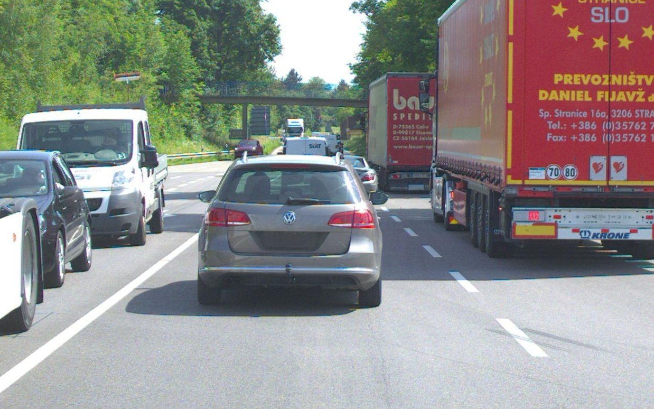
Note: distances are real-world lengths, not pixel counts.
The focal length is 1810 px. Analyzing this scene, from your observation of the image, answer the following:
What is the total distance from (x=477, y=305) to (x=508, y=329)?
245 cm

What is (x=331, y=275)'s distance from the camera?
16062 millimetres

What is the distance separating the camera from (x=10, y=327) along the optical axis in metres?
14.5

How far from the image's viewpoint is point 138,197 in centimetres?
2744

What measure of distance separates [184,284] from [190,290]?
2.63ft

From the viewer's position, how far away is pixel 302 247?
1621cm

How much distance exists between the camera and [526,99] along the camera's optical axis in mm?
21439

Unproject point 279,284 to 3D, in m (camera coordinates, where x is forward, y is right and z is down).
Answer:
(16.19, -0.43, 0.71)

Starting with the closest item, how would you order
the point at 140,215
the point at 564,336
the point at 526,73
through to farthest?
1. the point at 564,336
2. the point at 526,73
3. the point at 140,215

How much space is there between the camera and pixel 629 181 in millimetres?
21814

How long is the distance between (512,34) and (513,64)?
48 centimetres

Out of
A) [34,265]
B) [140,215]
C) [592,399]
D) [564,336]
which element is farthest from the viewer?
[140,215]

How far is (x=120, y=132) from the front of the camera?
29.6m

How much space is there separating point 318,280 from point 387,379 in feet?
12.6

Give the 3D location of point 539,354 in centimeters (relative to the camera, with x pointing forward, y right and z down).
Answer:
(1379, 162, 113)

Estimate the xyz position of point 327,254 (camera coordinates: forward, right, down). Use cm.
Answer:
(1612, 0, 44)

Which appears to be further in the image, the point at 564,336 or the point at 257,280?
the point at 257,280

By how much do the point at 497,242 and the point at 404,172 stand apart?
105ft

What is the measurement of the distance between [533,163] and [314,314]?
5.90m

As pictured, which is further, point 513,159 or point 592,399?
point 513,159

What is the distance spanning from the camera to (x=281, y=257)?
16118mm

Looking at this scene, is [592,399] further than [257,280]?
No

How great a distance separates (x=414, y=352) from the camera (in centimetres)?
1379
